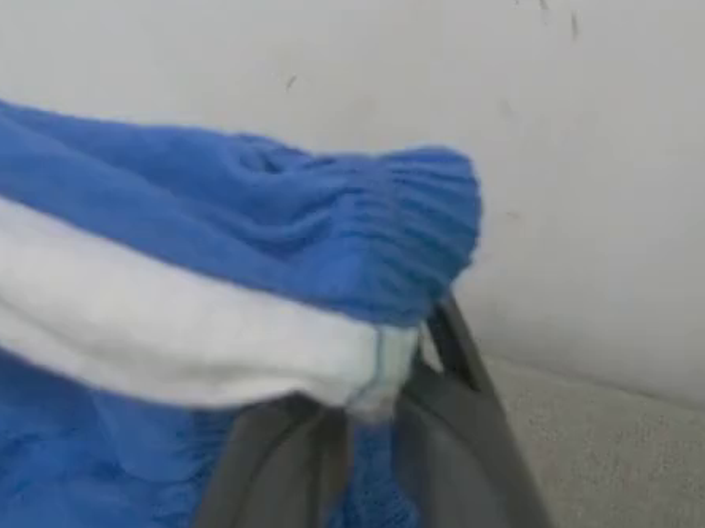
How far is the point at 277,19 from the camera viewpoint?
0.463 m

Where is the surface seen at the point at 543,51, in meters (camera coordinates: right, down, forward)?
(0.102, -0.114, 0.409)

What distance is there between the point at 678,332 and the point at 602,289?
6.1cm

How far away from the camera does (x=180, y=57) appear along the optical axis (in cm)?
52.4

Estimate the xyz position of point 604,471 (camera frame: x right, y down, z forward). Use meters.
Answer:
(0.134, 0.110, 0.432)

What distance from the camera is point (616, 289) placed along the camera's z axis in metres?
0.532

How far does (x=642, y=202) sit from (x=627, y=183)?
0.056 ft

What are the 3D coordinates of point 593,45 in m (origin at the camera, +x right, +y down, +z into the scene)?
(0.124, -0.114, 0.394)

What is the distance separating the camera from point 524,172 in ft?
1.580

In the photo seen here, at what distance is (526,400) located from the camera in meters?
0.471

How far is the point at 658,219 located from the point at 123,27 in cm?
37.0

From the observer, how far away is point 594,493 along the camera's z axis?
0.423 meters

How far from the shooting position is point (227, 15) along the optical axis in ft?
1.564

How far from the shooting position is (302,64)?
1.584 ft

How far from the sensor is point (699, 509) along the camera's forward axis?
41.3 centimetres
